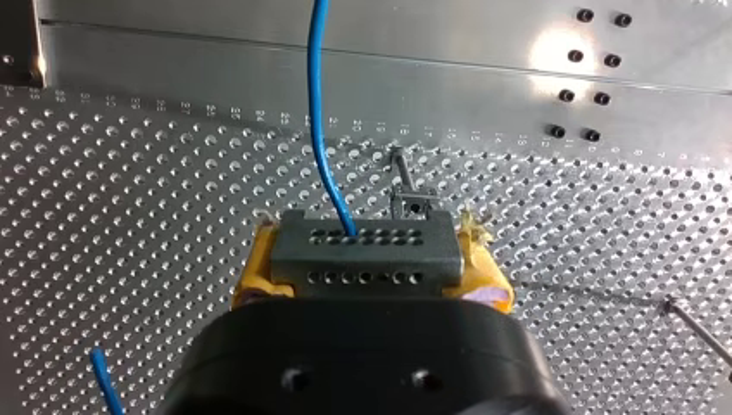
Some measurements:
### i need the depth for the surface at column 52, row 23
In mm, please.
422

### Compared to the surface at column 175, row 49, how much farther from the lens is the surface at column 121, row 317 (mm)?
96

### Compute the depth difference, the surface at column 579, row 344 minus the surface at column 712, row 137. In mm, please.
80

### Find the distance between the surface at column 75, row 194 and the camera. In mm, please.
478

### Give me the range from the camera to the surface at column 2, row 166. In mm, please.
468

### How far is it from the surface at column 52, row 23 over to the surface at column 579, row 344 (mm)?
565

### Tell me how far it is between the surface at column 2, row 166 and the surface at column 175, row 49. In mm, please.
197

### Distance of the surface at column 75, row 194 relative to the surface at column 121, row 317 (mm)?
132

